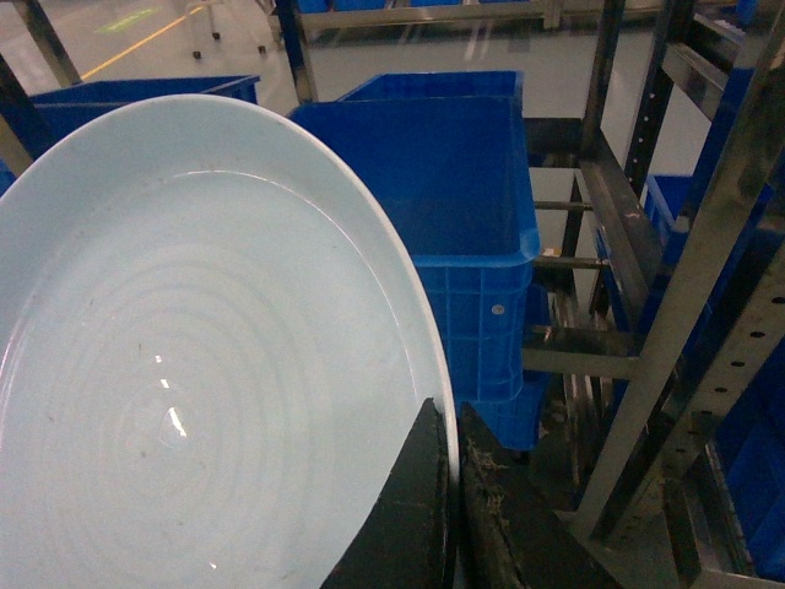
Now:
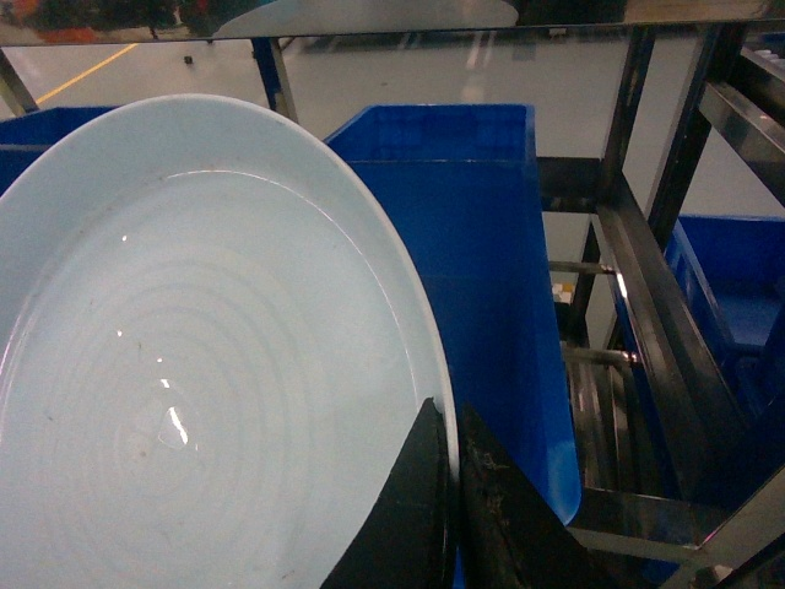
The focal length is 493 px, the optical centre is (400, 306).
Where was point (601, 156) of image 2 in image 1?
[582, 116]
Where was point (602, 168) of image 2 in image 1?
[583, 127]
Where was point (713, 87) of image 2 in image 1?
[672, 47]
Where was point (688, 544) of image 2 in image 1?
[631, 356]
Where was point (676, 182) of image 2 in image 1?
[646, 135]
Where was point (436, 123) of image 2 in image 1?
[437, 88]
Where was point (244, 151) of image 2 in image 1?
moved
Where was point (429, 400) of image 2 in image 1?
on the gripper
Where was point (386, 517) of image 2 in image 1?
on the gripper
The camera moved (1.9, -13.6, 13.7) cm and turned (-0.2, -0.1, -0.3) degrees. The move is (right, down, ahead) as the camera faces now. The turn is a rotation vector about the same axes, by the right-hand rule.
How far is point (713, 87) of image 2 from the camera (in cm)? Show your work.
In image 1: (672, 47)
Lens distortion: small
Corrected for the turn = (672, 47) rotated by (0.2, 0.1, 0.3) degrees = (675, 46)
Parallax in y = 46 - 87 = -41 px
Pixels from centre = 46 - 306 = -260 px
Depth = (focal length · move down - pixels from centre · move ahead) / parallax = (493 · (-13.6) - (-260) · 13.7) / (-41) = (-6704.8 - (-3562)) / (-41) = -3142.8 / (-41) = 76.7 cm
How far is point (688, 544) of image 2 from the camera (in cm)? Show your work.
In image 1: (631, 356)
Lens distortion: small
Corrected for the turn = (631, 356) rotated by (0.2, 0.1, 0.3) degrees = (632, 356)
Parallax in y = 356 - 544 = -188 px
Pixels from centre = 356 - 306 = 50 px
Depth = (focal length · move down - pixels from centre · move ahead) / parallax = (493 · (-13.6) - 50 · 13.7) / (-188) = (-6704.8 - 685) / (-188) = -7389.8 / (-188) = 39.3 cm
